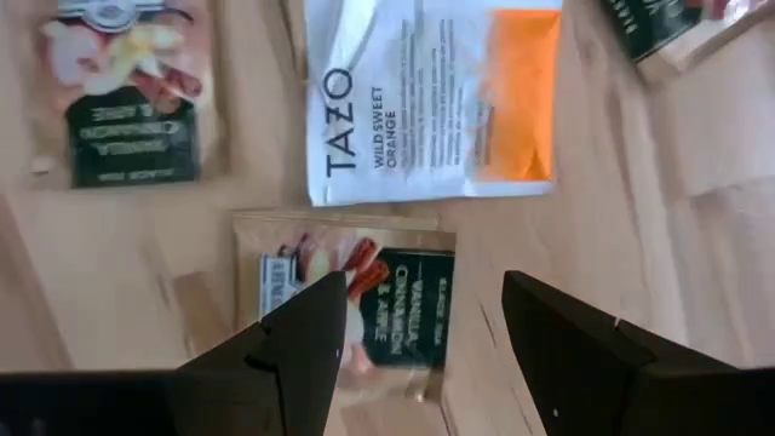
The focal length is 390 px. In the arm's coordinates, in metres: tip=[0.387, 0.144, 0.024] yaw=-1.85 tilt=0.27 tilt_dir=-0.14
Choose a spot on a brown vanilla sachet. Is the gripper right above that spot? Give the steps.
Brown vanilla sachet: at (363, 309)
Where the gripper would land: (428, 265)
Offset right in the picture ≈ -0.022 m
Offset up in the picture ≈ -0.016 m
Picture right, in the arm's axes = (cos(yaw), sin(yaw)) = (cos(-1.85), sin(-1.85)) = (-0.276, -0.961)
Picture up, in the arm's axes = (-sin(yaw), cos(yaw)) = (0.961, -0.276)
Move = offset right × picture right + offset up × picture up = -0.022 × (-0.276, -0.961) + (-0.016) × (0.961, -0.276) = (-0.009, 0.026) m
Goal = tip + move = (0.387, 0.144) + (-0.009, 0.026) = (0.378, 0.170) m
Distance to move = √((-0.009)² + 0.026²) = 0.028 m
Lined up (within 0.02 m)? 0.028 ≥ 0.02, so no
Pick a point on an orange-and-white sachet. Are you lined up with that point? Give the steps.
Orange-and-white sachet: at (430, 103)
Where the gripper would land: (428, 265)
Offset right in the picture ≈ 0.000 m
Offset up in the picture ≈ 0.054 m
Picture right, in the arm's axes = (cos(yaw), sin(yaw)) = (cos(-1.85), sin(-1.85)) = (-0.276, -0.961)
Picture up, in the arm's axes = (-sin(yaw), cos(yaw)) = (0.961, -0.276)
Move = offset right × picture right + offset up × picture up = 0.000 × (-0.276, -0.961) + 0.054 × (0.961, -0.276) = (0.052, -0.015) m
Goal = tip + move = (0.387, 0.144) + (0.052, -0.015) = (0.439, 0.129) m
Distance to move = √(0.052² + (-0.015)²) = 0.054 m
Lined up (within 0.02 m)? 0.054 ≥ 0.02, so no
